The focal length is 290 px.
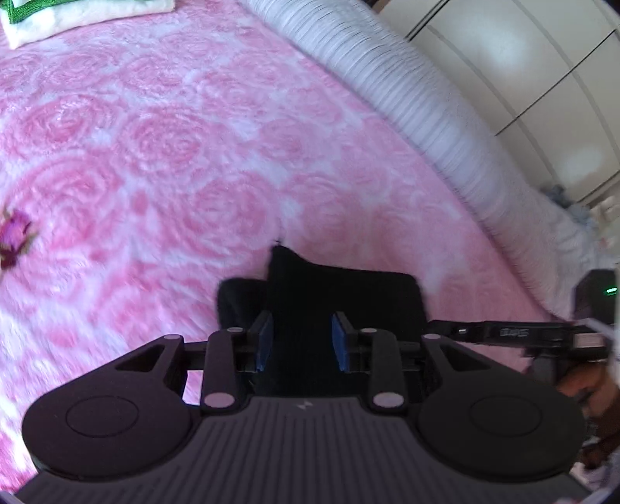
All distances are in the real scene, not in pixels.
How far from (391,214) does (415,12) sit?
1790 mm

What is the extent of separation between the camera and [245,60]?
16.09 inches

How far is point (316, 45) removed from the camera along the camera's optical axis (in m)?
0.502

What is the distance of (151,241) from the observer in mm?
202

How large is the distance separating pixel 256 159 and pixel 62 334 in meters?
0.258

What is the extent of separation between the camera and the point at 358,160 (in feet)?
1.382

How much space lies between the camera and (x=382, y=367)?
75mm

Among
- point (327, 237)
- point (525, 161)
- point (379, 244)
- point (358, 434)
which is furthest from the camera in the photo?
point (525, 161)

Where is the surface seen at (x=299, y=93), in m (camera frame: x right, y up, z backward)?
(-0.007, 0.259, -0.437)

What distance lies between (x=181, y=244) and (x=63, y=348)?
0.405ft

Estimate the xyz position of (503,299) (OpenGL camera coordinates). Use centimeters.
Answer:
(41.6, -10.7, -49.7)

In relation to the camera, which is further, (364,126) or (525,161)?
(525,161)

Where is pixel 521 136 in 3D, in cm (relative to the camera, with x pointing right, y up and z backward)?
(145.7, 75.1, -143.1)

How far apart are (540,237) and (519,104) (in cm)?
142.4

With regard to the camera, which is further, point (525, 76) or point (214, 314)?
point (525, 76)

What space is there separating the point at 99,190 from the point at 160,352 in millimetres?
178

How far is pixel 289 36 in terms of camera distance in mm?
513

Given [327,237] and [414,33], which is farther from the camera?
[414,33]

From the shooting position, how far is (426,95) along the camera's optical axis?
50.6cm

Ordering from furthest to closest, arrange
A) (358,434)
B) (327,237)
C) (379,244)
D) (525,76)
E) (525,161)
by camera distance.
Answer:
1. (525,161)
2. (525,76)
3. (379,244)
4. (327,237)
5. (358,434)

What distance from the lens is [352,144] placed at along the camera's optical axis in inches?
17.09

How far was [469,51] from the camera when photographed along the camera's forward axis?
129.0 centimetres

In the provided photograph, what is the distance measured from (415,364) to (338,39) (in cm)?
61.8
